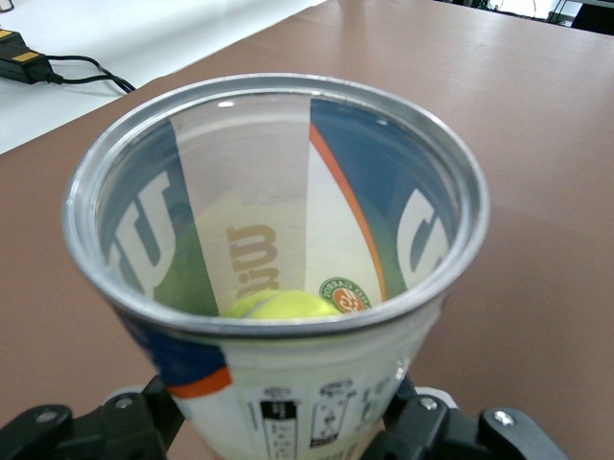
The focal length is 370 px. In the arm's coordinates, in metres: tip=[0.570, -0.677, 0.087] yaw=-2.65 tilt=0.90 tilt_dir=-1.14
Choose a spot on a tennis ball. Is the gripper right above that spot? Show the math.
Tennis ball: pixel (270, 304)
Spot straight below the gripper: (285, 440)
Offset right in the picture ≈ -0.009 m
Offset up in the picture ≈ 0.028 m
Picture right, in the arm's axes = (cos(yaw), sin(yaw)) = (cos(-2.65), sin(-2.65)) = (-0.882, -0.472)
Picture up, in the arm's axes = (-sin(yaw), cos(yaw)) = (0.472, -0.882)
Move = offset right × picture right + offset up × picture up = -0.009 × (-0.882, -0.472) + 0.028 × (0.472, -0.882) = (0.021, -0.020) m
Goal = tip + move = (0.570, -0.677) + (0.021, -0.020) = (0.591, -0.697) m
Length of the move = √(0.021² + (-0.020)²) = 0.029 m
Lined up (within 0.02 m)? 0.029 ≥ 0.02, so no
